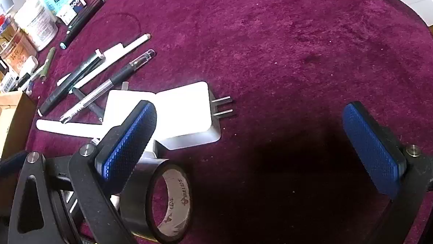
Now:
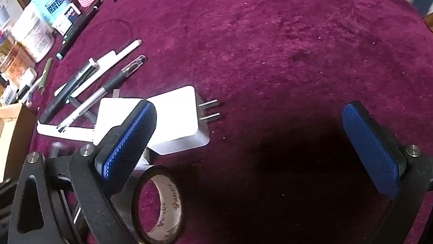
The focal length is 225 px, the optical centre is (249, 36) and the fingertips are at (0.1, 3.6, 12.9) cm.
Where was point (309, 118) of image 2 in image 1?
[318, 119]
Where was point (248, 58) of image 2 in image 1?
[260, 58]
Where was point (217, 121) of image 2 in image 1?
[229, 118]
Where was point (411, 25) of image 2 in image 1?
[417, 34]
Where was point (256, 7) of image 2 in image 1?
[268, 8]
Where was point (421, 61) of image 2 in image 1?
[425, 68]
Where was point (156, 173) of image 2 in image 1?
[169, 168]
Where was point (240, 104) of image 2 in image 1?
[251, 103]
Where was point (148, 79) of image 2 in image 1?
[157, 73]
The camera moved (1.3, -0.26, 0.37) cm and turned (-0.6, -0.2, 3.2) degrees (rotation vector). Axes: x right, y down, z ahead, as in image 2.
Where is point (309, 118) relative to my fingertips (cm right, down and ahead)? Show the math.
Same point in image 1: (318, 119)
Lens distortion: too large to triangulate
Depth ≈ 15.0 cm
Right of the camera ≈ 4.3 cm
Down from the camera ≈ 5.9 cm
From the fingertips = (right, down, depth) - fingertips = (4.3, 5.9, 15.0) - (0.1, 3.6, 12.9) = (4.2, 2.3, 2.1) cm
Would the fingertips close on that exact spot? no
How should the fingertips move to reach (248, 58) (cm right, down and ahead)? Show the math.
Same point in image 1: (260, 58)
Lens distortion: small
Corrected for the turn = (260, 58) rotated by (0.6, 0.2, -3.2) degrees = (262, 55)
Shift in x = 262 - 248 = 14 px
Pixels from centre = 262 - 249 = 13 px
Depth = (focal length × move right - pixels from centre × move ahead) / shift = (225 × 1.3 - 13 × 0.37) / 14 = (292.5 - 4.81) / 14 = 287.69 / 14 = 20.5 cm
Right of the camera = (x - centre x) × depth / focal length = (248 - 249) × 20.5 / 225 = -0.1 cm
Down from the camera = (y - centre y) × depth / focal length = (58 - 36) × 20.5 / 225 = 2.0 cm
From the fingertips = (right, down, depth) - fingertips = (-0.1, 2.0, 20.5) - (0.1, 3.6, 12.9) = (-0.2, -1.6, 7.6) cm
Would the fingertips close on that exact spot? no
